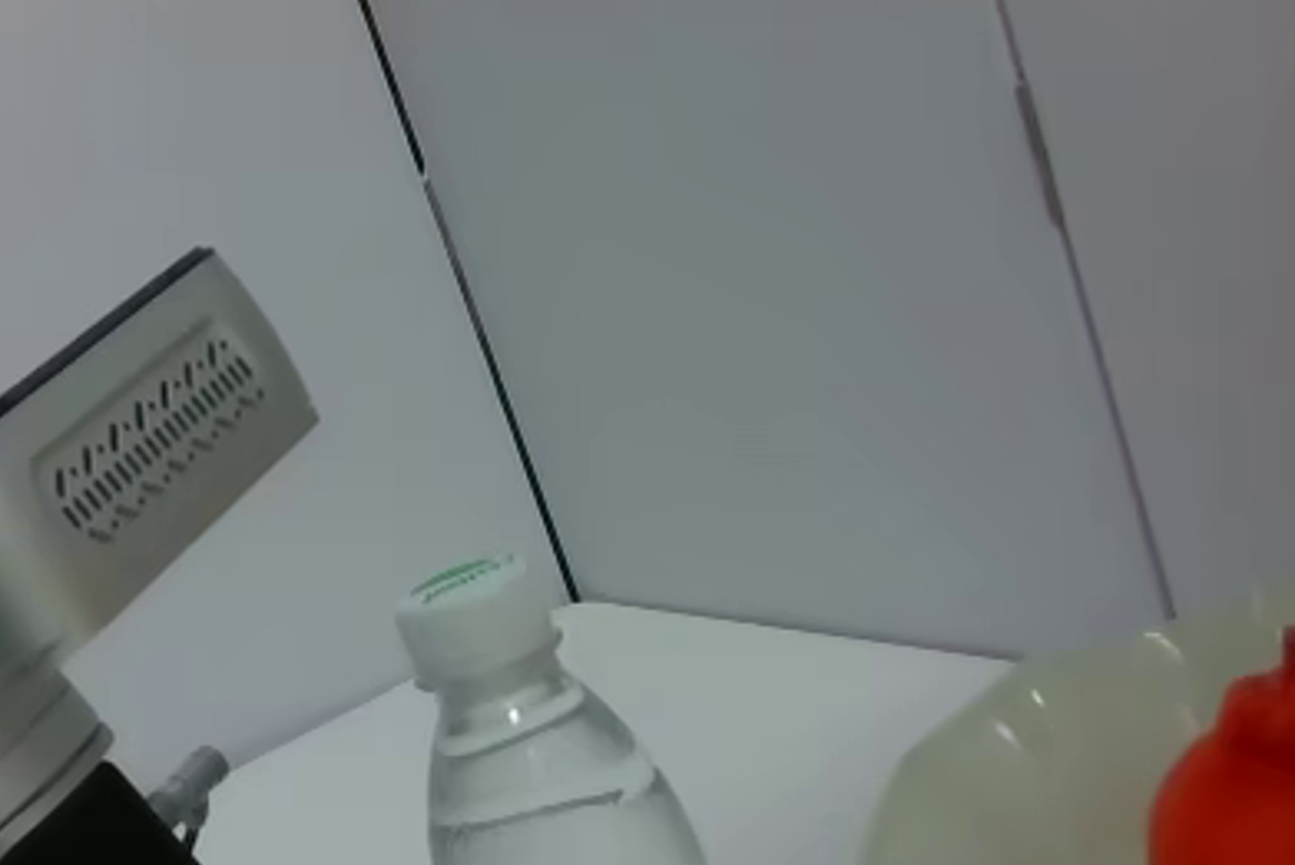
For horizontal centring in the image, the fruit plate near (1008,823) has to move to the left.
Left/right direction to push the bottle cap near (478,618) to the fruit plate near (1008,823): right.
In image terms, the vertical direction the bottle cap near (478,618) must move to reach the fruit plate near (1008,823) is down.
